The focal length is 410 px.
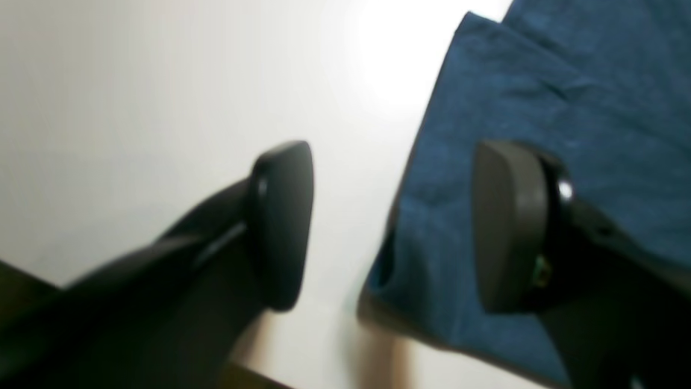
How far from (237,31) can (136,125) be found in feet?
0.191

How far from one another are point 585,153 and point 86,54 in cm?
22.3

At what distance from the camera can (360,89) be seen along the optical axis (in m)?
0.179

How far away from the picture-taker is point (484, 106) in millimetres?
179

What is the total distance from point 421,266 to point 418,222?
0.018 m

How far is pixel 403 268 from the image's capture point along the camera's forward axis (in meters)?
0.162

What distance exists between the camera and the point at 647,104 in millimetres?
182

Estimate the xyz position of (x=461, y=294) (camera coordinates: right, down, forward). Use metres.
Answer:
(0.048, 0.041, 0.161)

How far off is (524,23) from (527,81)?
0.029 meters

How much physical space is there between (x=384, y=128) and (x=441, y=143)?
26 mm

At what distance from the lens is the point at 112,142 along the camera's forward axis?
17.7cm

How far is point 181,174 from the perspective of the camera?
6.90 inches

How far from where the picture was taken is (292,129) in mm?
177

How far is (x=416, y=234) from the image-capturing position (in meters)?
0.164

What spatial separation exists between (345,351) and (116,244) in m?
0.099

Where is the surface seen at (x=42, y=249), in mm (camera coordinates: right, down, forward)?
(-114, 21, 170)

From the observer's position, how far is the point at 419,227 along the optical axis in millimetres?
165

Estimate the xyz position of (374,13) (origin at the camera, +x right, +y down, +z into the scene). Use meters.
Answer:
(0.014, -0.083, 0.185)
